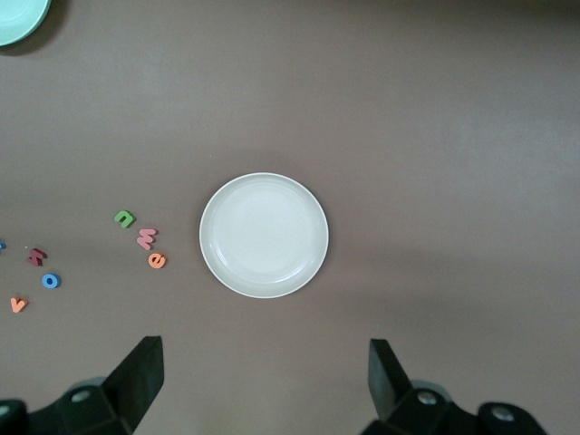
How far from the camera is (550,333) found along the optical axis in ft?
1.94

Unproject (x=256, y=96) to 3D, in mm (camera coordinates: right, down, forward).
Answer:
(-55, -185, 529)

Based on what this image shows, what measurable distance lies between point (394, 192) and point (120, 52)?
1.534 feet

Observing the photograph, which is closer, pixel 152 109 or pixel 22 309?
pixel 152 109

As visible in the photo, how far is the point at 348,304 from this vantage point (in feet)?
1.92

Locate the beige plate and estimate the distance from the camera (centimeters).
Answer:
(264, 235), 56.1 centimeters

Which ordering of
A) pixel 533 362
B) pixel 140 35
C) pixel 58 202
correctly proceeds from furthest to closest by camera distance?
pixel 533 362
pixel 58 202
pixel 140 35

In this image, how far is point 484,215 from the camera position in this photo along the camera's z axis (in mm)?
559

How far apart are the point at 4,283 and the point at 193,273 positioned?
0.32 metres

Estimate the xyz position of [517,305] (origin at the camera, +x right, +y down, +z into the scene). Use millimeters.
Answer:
(378, 146, 584)

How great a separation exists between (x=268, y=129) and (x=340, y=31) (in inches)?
6.96

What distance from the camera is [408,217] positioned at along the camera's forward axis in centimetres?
56.0

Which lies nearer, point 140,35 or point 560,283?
point 140,35

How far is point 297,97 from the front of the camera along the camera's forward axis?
20.85 inches

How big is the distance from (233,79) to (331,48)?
0.501 feet

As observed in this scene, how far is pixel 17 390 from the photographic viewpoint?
617 millimetres

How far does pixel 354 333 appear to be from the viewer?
1.949 feet

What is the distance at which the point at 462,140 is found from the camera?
53.9 centimetres
